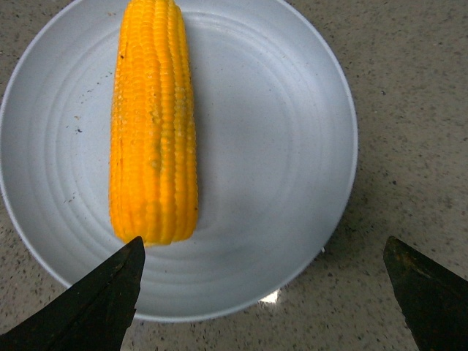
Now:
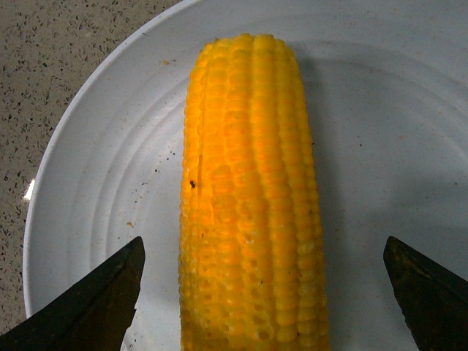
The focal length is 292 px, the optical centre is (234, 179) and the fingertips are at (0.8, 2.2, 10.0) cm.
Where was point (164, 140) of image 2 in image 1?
[105, 64]
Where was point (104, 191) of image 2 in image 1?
[59, 93]
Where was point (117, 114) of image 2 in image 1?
[74, 42]
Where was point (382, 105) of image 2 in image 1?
[233, 50]
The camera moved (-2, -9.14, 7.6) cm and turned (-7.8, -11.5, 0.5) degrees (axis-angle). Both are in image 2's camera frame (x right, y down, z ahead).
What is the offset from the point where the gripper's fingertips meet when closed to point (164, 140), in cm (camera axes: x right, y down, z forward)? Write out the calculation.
In image 1: (105, 64)
Lens distortion: small
Without the rotation = (105, 64) rotated by (7.8, 11.5, -0.5) degrees = (163, 26)
Shift in y = 26 − 140 = -114 px
Pixels from centre = 26 − 179 = -153 px
Depth = (focal length × move down − pixels from centre × move ahead) ÷ shift = (292 × (-9.14) − (-153) × 7.6) ÷ (-114) = (-2668.88 − (-1162.8)) ÷ (-114) = -1506.08 ÷ (-114) = 13.2 cm
Right of the camera = (x − centre x) × depth ÷ focal length = (164 − 234) × 13.2 ÷ 292 = -3.2 cm
Down from the camera = (y − centre y) × depth ÷ focal length = (140 − 179) × 13.2 ÷ 292 = -1.8 cm
Offset = (right, down, depth) − fingertips = (-3.2, -1.8, 13.2) − (0.8, 2.2, 10.0) = (-4.0, -4.0, 3.2) cm
Would closing now pinch that exact spot? no
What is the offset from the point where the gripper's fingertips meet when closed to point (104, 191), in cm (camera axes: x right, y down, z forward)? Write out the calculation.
In image 1: (59, 93)
Lens distortion: small
Without the rotation = (59, 93) rotated by (7.8, 11.5, -0.5) degrees = (124, 59)
Shift in y = 59 − 191 = -132 px
Pixels from centre = 59 − 179 = -120 px
Depth = (focal length × move down − pixels from centre × move ahead) ÷ shift = (292 × (-9.14) − (-120) × 7.6) ÷ (-132) = (-2668.88 − (-912)) ÷ (-132) = -1756.88 ÷ (-132) = 13.3 cm
Right of the camera = (x − centre x) × depth ÷ focal length = (104 − 234) × 13.3 ÷ 292 = -5.9 cm
Down from the camera = (y − centre y) × depth ÷ focal length = (191 − 179) × 13.3 ÷ 292 = 0.5 cm
Offset = (right, down, depth) − fingertips = (-5.9, 0.5, 13.3) − (0.8, 2.2, 10.0) = (-6.7, -1.7, 3.3) cm
Would closing now pinch that exact spot? no
